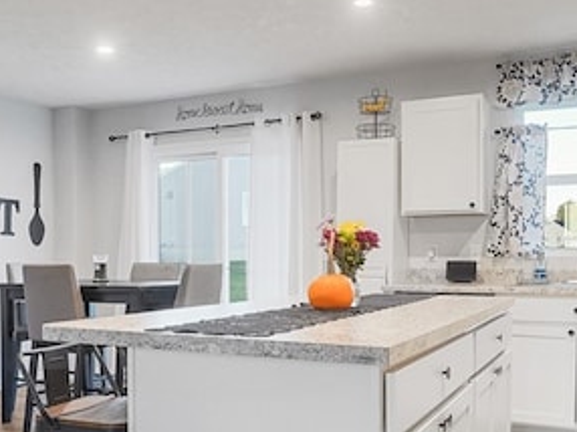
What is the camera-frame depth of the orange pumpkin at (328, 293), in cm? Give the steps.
Edge pixels: (306, 294), (356, 294)
Actual size across the view ≈ 16.9 cm
Size in pixels = 356 - 306 = 50 px
Focal length ≈ 710 px
Distance from the camera = focal length * actual size / size in pixels = 710 * 16.9 / 50 = 240.0 cm
